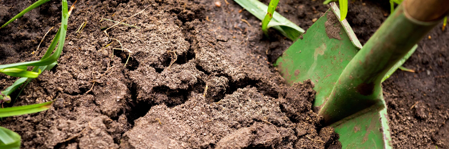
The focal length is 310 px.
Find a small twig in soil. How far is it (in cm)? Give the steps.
Pixel: (123, 21)
Endpoints: (104, 32), (149, 6)
Size in the image = √((149 − 104)² + (32 − 6)²) = 52 px
Actual size ≈ 5.6 cm
Distance = focal length × actual size / size in the image = 310 × 5.6 / 52 = 33.4 cm
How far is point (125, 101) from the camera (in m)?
0.30
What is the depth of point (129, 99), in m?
0.30
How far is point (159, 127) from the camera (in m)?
0.29
